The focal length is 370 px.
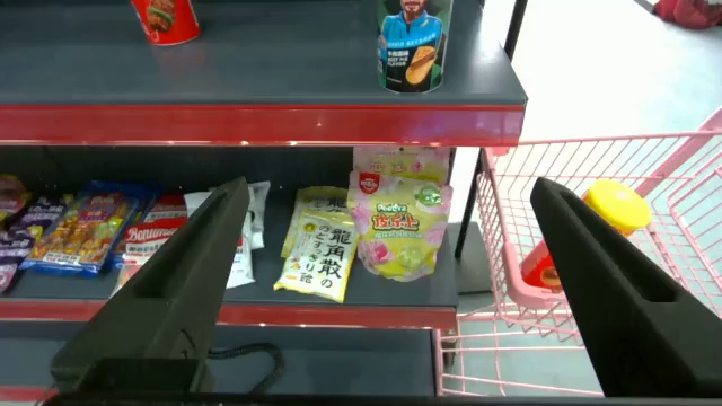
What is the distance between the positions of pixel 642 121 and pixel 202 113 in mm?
2346

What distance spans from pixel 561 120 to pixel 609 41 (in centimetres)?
117.5

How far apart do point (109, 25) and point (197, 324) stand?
626mm

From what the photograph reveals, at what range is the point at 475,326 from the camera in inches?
45.90

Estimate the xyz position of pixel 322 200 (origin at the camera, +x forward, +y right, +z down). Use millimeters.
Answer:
(821, -85, -10)

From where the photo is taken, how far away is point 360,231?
0.657 metres

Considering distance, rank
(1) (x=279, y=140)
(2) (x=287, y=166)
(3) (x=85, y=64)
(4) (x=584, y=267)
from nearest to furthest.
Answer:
(4) (x=584, y=267)
(1) (x=279, y=140)
(3) (x=85, y=64)
(2) (x=287, y=166)

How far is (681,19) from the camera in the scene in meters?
2.685

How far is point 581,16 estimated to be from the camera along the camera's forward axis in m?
2.901

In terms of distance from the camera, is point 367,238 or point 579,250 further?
point 367,238

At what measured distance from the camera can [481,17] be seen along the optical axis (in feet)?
1.637

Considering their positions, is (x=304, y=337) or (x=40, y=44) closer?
(x=40, y=44)

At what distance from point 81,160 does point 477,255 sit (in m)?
1.171

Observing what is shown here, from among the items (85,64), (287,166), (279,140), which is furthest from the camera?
(287,166)

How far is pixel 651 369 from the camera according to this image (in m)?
0.070

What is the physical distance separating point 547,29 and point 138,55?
119.05 inches

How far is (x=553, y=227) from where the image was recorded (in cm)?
11.1

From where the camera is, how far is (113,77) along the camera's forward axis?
403 millimetres

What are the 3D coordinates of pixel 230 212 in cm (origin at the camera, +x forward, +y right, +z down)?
(10.5, -3.7, 0.2)

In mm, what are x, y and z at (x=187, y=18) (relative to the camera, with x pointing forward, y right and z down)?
(452, -214, -231)

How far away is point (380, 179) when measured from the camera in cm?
61.6

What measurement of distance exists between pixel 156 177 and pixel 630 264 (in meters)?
0.946
